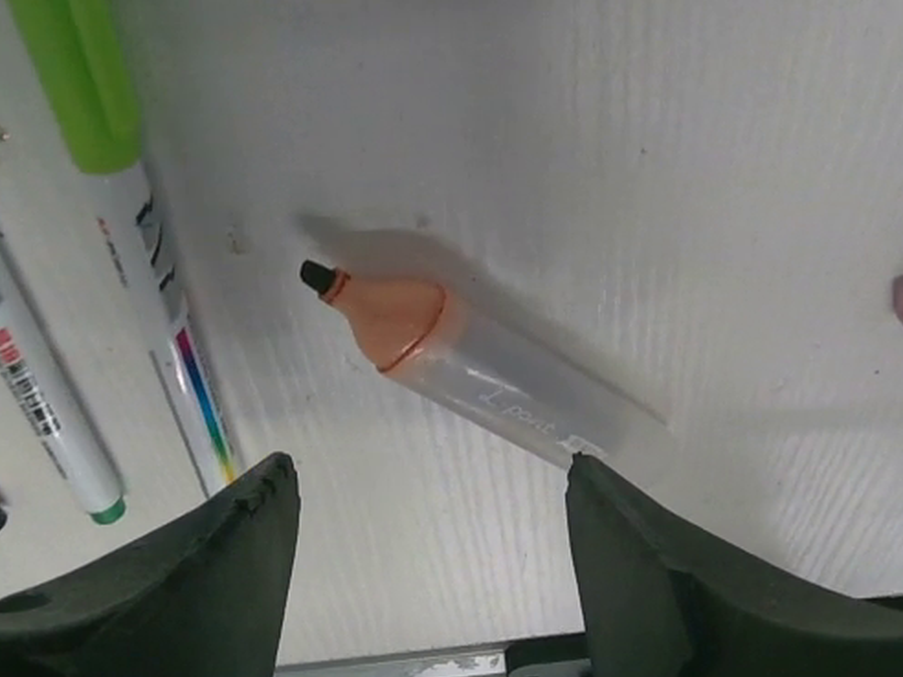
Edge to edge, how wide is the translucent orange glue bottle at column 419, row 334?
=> 2.2 cm
